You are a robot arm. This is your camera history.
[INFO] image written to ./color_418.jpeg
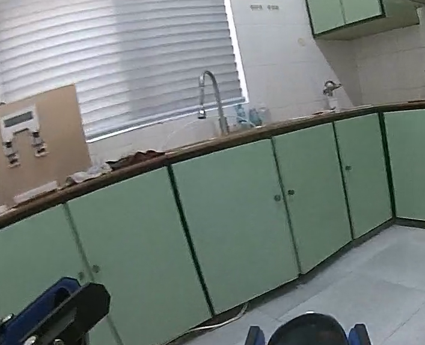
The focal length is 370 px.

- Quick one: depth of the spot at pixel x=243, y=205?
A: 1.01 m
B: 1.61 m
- B
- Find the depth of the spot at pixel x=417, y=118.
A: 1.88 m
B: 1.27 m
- A
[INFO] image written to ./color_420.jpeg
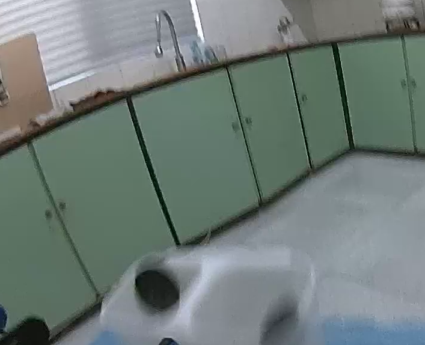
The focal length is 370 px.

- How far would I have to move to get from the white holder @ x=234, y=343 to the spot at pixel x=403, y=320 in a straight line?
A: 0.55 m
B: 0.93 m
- B
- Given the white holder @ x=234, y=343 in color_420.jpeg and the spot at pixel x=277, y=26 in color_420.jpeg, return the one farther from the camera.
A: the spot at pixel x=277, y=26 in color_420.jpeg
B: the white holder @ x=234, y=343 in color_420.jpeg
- A
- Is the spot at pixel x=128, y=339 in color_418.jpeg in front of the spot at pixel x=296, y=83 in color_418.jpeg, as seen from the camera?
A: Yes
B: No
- A
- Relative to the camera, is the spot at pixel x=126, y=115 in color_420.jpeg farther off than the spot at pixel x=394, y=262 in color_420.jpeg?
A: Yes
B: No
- A
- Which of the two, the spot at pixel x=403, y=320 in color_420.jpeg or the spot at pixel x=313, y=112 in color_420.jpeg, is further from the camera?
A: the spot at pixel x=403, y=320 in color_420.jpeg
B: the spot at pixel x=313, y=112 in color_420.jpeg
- B
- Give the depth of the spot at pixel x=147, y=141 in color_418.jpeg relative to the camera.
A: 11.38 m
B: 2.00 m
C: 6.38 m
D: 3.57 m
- B
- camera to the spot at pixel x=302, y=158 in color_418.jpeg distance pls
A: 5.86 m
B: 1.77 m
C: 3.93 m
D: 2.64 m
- B
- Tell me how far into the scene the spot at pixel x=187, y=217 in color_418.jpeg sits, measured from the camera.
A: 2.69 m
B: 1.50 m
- B
